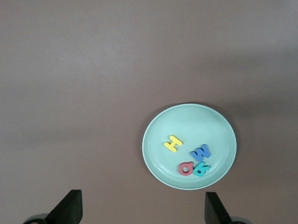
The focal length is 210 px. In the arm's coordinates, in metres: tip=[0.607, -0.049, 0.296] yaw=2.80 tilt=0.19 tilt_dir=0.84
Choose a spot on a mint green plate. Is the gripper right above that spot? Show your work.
Mint green plate: pixel (194, 119)
Spot straight below the gripper: (162, 116)
Gap right in the image ~ 0.069 m
Gap up in the image ~ -0.008 m
Image right, in the arm's axes = (cos(yaw), sin(yaw)) = (cos(2.80), sin(2.80)) = (-0.942, 0.335)
Image up, in the arm's axes = (-sin(yaw), cos(yaw)) = (-0.335, -0.942)
Move = gap right * image right + gap up * image up = 0.069 * (-0.942, 0.335) + (-0.008) * (-0.335, -0.942) = (-0.062, 0.031) m
New position = tip + move = (0.607, -0.049) + (-0.062, 0.031) = (0.545, -0.018) m
Length of the move = sqrt((-0.062)**2 + 0.031**2) = 0.069 m
Lined up (within 0.02 m)? 0.069 >= 0.02, so no
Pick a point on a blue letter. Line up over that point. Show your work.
Blue letter: pixel (200, 151)
Spot straight below the gripper: (162, 116)
Gap right in the image ~ 0.084 m
Gap up in the image ~ -0.079 m
Image right, in the arm's axes = (cos(yaw), sin(yaw)) = (cos(2.80), sin(2.80)) = (-0.942, 0.335)
Image up, in the arm's axes = (-sin(yaw), cos(yaw)) = (-0.335, -0.942)
Move = gap right * image right + gap up * image up = 0.084 * (-0.942, 0.335) + (-0.079) * (-0.335, -0.942) = (-0.053, 0.103) m
New position = tip + move = (0.607, -0.049) + (-0.053, 0.103) = (0.554, 0.054) m
Length of the move = sqrt((-0.053)**2 + 0.103**2) = 0.116 m
Lined up before the move (within 0.02 m)? 0.116 >= 0.02, so no
